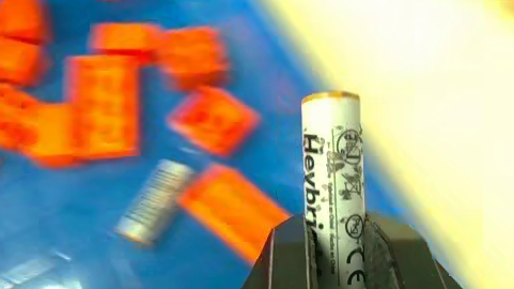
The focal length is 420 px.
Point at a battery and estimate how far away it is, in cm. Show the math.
Pixel: (333, 201)
Opposite edges: (304, 198), (363, 197)
Size in pixels = sqrt((363 - 304)^2 + (198 - 197)^2) = 59 px
Physical size ≈ 1.3 cm
Depth = focal length * physical size / size in pixels = 420 * 1.3 / 59 = 9.3 cm
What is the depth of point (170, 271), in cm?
20.6
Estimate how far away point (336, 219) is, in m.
0.09
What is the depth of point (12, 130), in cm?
22.4
